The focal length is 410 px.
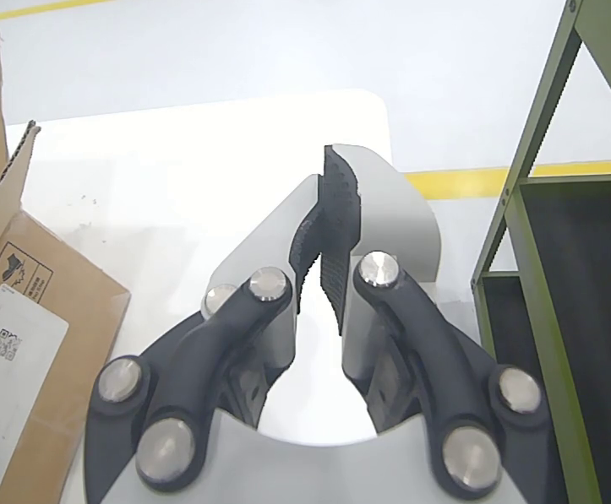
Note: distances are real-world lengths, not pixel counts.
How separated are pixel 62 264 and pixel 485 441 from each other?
1.069 feet

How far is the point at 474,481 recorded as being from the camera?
0.203ft

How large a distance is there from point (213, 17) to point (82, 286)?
167.6 centimetres

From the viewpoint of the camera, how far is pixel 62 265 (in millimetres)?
314

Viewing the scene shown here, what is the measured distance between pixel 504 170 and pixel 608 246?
651mm

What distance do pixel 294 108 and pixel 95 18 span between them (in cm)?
194.4

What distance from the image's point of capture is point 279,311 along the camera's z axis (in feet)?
0.293

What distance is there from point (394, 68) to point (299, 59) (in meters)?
0.356

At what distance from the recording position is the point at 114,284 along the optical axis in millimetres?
367

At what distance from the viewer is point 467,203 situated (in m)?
1.014

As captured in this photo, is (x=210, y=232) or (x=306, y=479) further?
(x=210, y=232)

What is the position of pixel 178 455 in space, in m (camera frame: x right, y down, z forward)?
(-0.019, 0.029, 0.065)

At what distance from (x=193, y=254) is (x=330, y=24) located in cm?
141.6

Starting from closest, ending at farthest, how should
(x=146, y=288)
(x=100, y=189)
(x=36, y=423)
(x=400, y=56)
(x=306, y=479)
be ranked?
(x=306, y=479) → (x=36, y=423) → (x=146, y=288) → (x=100, y=189) → (x=400, y=56)

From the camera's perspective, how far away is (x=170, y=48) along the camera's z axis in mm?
1577

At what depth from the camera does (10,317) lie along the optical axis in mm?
277

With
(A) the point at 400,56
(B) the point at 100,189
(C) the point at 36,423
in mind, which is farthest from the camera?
(A) the point at 400,56

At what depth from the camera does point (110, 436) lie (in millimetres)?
72

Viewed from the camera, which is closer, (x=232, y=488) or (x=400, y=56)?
(x=232, y=488)

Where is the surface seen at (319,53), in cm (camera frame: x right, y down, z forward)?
(3.8, -72.8, 140.4)

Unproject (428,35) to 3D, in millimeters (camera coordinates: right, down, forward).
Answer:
(438, -783, 1349)

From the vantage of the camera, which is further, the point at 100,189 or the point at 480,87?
the point at 480,87

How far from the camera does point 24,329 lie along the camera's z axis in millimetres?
288
